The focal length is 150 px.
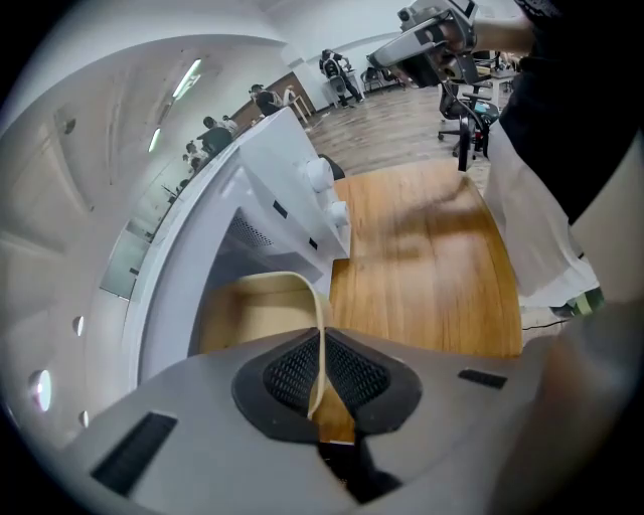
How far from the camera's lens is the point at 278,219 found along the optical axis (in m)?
0.168

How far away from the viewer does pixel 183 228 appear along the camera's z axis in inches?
3.07

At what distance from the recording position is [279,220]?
0.552ft

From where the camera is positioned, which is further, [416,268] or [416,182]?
[416,182]

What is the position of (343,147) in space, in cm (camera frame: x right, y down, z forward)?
(31.9, -153.0, 184.0)

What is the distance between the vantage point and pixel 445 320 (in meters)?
0.182

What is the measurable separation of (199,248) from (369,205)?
0.335m

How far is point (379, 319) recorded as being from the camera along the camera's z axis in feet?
0.750

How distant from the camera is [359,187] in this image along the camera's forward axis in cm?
37.4

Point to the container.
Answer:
(257, 313)

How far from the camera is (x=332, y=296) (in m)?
0.282

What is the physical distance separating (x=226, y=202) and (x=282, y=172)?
6.5 cm

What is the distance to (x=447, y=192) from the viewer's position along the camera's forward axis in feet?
0.848

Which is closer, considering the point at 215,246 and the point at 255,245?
the point at 215,246

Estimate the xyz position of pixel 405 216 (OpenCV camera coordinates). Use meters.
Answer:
(0.173, -0.083, 0.284)

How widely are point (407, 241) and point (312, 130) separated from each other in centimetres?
362.2

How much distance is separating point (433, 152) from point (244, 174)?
6.111 feet

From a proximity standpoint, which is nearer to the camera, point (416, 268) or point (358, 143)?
point (416, 268)
